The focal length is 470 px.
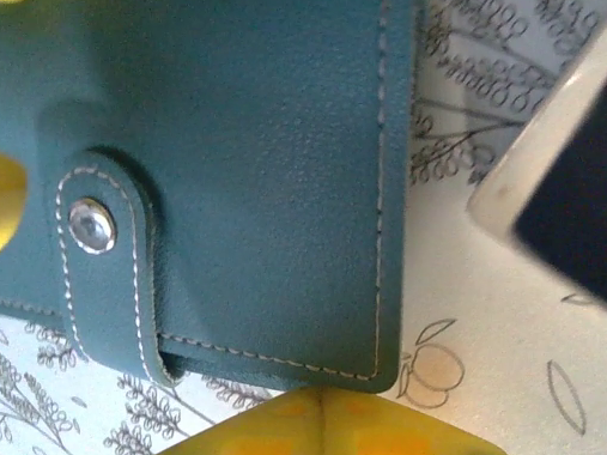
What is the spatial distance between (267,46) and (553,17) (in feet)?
0.14

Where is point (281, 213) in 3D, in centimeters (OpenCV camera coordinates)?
(-0.3, -0.2, 7.2)

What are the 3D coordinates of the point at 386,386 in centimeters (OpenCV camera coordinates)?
(1.3, 2.5, 7.4)

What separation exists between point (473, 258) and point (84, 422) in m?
0.11

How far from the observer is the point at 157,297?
8.6 cm

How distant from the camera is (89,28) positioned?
75mm

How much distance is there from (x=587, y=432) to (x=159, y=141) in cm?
8.6

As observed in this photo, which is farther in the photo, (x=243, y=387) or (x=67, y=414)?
(x=67, y=414)

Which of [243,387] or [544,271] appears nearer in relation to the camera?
[544,271]

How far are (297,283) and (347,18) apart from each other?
0.129ft

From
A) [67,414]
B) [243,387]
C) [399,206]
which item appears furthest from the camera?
[67,414]

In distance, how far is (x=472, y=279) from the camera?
0.256ft

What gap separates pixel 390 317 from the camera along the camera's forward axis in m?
0.07

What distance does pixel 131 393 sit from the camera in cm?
11.4

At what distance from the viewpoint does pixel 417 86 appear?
0.242 feet

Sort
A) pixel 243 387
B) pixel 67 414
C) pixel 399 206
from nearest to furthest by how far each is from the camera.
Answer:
pixel 399 206 < pixel 243 387 < pixel 67 414

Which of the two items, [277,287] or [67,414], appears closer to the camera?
[277,287]

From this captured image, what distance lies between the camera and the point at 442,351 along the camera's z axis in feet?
0.27

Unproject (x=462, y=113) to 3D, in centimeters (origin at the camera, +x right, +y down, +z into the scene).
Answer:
(2.5, -1.8, 7.2)

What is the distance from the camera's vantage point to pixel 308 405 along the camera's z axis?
8.0cm

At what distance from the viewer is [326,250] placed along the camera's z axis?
7.1 cm

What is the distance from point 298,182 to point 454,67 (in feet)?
0.10
